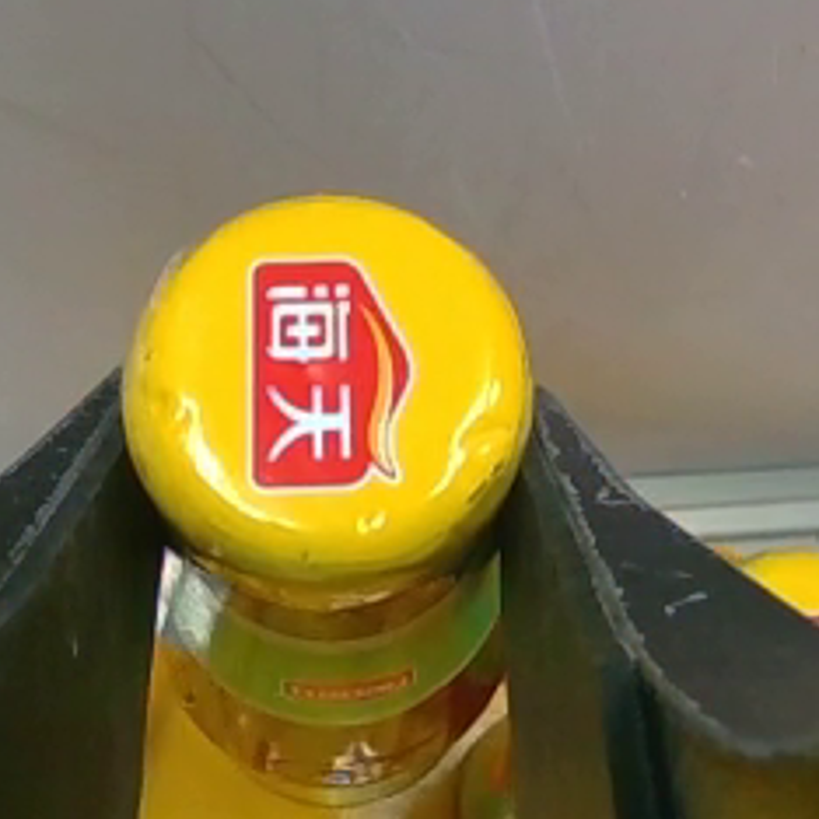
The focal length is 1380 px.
Judging by the image, how wide do you think the yellow-capped bottle located at (x=330, y=369) is? Answer in cm.
2.8
What's the z-distance of the yellow-capped bottle located at (x=330, y=369) from the camera? Answer in cm.
11.1
